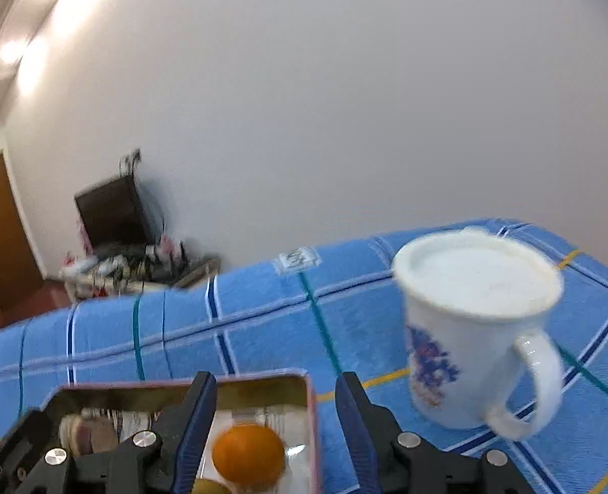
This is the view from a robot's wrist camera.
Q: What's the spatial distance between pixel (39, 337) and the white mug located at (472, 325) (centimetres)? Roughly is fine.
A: Straight line: 37cm.
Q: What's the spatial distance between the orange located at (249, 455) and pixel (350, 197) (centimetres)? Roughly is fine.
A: Straight line: 108cm.
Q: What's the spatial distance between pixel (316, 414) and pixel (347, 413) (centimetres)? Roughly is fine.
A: Straight line: 6cm.
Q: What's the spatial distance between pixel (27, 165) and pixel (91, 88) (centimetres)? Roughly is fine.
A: Straight line: 191cm.
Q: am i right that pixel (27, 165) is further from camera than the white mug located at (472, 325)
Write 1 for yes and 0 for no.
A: 1
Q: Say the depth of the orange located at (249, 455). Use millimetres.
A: About 130mm.
